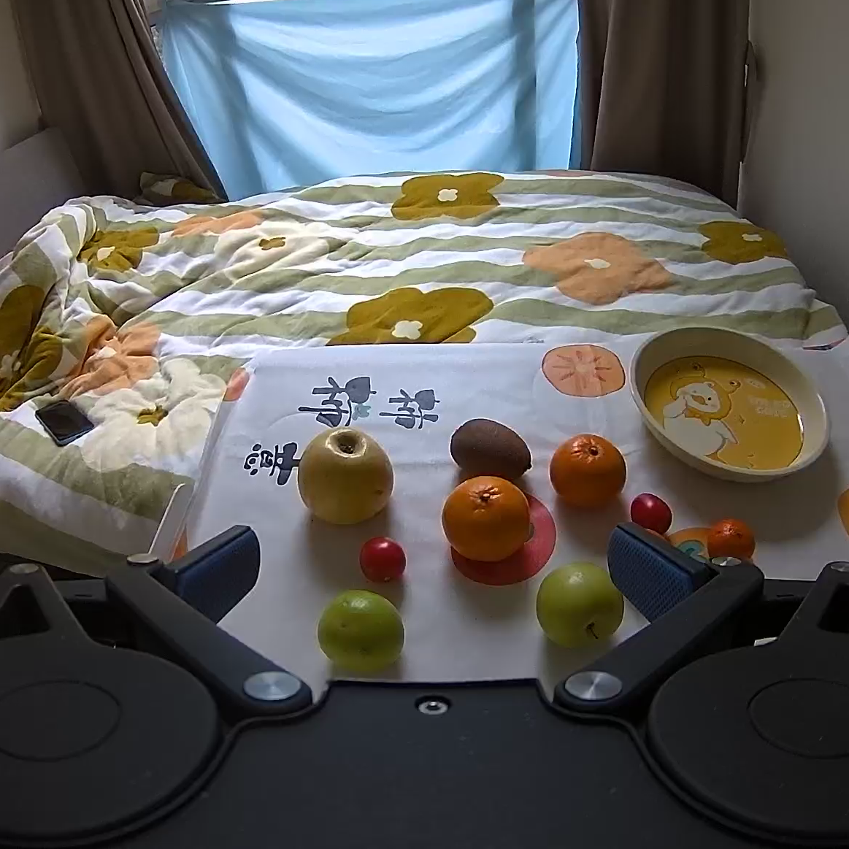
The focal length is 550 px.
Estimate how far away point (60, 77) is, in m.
1.216
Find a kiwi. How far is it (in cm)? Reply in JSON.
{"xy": [485, 448], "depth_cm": 42.5}
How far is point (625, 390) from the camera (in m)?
0.504
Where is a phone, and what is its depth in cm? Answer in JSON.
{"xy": [63, 418], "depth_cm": 82.2}
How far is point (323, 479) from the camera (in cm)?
38.6
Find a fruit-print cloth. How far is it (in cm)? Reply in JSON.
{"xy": [469, 629], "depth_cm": 34.5}
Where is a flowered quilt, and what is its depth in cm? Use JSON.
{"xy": [136, 313], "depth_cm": 106.0}
